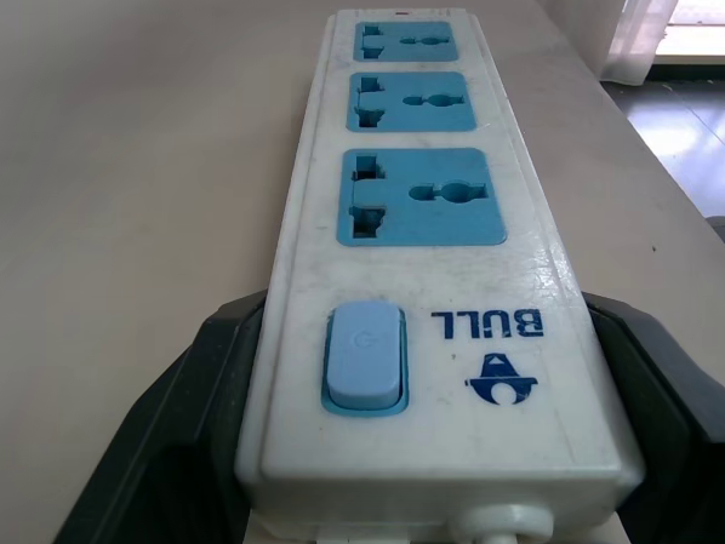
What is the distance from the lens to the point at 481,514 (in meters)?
0.066

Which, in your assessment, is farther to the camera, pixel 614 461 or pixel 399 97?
pixel 399 97

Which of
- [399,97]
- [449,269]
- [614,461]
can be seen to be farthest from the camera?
[399,97]

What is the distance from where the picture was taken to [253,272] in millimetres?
131

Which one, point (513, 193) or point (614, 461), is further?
point (513, 193)

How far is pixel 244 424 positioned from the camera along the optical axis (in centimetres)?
6.8

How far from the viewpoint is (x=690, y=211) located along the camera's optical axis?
0.497ft

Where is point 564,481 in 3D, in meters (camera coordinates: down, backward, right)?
(0.027, -0.061, 0.026)

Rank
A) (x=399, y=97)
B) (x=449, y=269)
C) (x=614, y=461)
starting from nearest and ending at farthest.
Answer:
(x=614, y=461) < (x=449, y=269) < (x=399, y=97)

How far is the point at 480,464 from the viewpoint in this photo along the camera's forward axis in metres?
0.063

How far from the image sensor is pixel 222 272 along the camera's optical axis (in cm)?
13.1

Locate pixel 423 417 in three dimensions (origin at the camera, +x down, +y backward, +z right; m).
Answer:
(0.021, -0.068, 0.009)

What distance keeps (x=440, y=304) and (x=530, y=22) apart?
24.0cm

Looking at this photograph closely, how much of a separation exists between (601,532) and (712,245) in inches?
4.06

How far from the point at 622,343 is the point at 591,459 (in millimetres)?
19

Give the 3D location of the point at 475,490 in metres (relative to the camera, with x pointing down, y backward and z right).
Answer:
(0.030, -0.064, 0.015)

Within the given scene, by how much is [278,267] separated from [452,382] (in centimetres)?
3.8

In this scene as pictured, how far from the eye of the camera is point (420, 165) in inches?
4.26

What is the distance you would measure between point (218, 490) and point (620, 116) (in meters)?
0.201

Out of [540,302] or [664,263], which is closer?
[540,302]

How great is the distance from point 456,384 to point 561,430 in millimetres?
15

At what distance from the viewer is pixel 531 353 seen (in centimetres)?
7.3

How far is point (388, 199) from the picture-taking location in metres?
0.100
